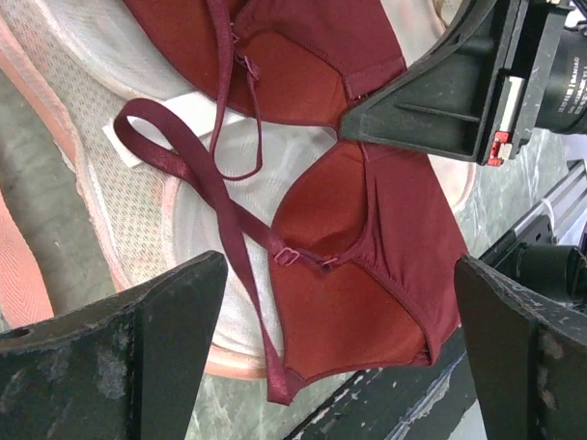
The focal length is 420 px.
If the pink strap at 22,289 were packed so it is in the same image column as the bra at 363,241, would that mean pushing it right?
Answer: yes
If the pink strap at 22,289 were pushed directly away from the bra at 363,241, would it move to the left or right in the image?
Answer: left
